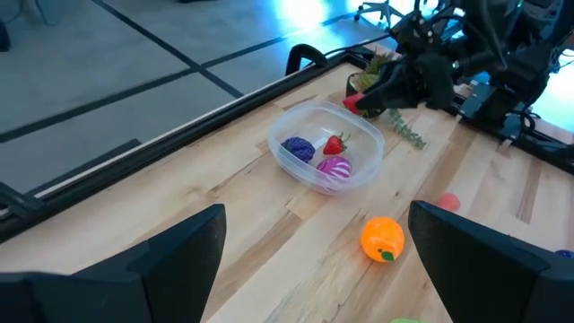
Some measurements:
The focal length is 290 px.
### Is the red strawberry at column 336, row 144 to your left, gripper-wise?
Nope

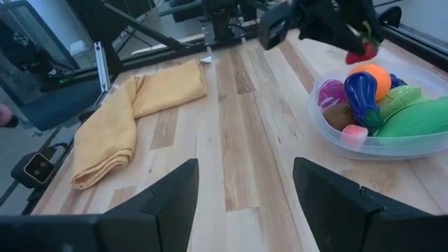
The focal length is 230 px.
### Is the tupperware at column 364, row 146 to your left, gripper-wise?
Nope

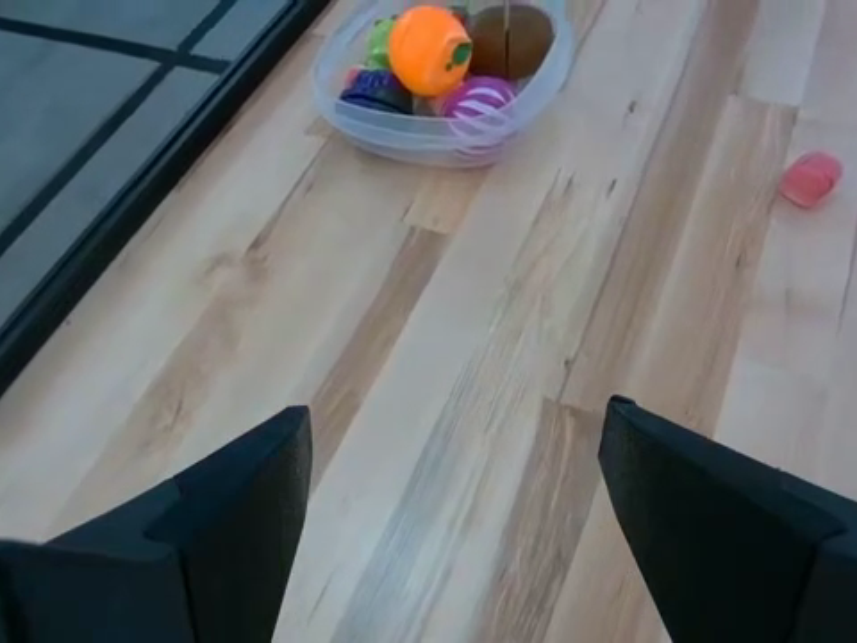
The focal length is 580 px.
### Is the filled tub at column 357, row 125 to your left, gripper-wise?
Yep

